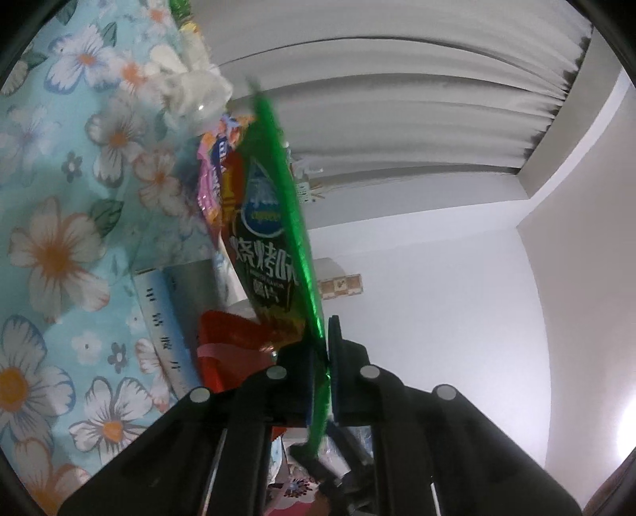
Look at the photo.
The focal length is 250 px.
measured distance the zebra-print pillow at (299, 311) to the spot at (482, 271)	no zebra-print pillow in view
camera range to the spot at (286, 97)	94.7 centimeters
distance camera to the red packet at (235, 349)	15.4 centimeters
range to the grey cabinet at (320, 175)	no grey cabinet in this image
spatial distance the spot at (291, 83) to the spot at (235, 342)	111.8 centimeters
